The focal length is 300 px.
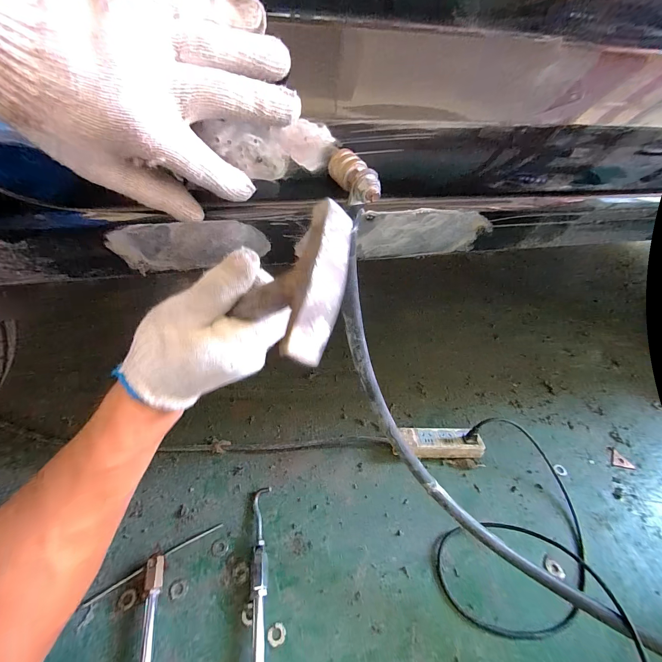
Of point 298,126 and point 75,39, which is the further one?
point 298,126

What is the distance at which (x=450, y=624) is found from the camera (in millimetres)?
429

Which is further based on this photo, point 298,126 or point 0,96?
point 298,126

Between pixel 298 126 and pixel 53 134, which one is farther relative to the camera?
pixel 298 126

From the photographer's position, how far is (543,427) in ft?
2.23

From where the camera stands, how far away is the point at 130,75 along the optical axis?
0.16 metres

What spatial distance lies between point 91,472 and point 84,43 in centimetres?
25.4

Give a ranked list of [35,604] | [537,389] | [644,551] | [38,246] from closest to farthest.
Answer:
[35,604]
[38,246]
[644,551]
[537,389]

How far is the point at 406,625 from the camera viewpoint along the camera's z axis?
428mm

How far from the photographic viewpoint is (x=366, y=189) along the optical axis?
0.702 ft

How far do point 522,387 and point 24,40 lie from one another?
0.94 metres

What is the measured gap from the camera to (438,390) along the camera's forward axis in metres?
0.75

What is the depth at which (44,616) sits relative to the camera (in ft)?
0.66

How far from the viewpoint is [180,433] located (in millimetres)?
625

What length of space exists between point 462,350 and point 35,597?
892 mm

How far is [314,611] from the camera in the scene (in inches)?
17.10

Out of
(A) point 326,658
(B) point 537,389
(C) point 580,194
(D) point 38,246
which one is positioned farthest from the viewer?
(B) point 537,389

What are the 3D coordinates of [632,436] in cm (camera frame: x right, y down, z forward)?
(67.1, 23.4, 66.7)

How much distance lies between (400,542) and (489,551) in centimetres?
14.3

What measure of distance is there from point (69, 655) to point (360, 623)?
382 mm

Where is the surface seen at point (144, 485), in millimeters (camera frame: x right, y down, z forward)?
(-340, 282, 547)

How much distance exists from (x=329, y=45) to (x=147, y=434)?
1.037 ft

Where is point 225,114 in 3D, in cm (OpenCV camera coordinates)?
(-6.8, -14.0, 19.4)
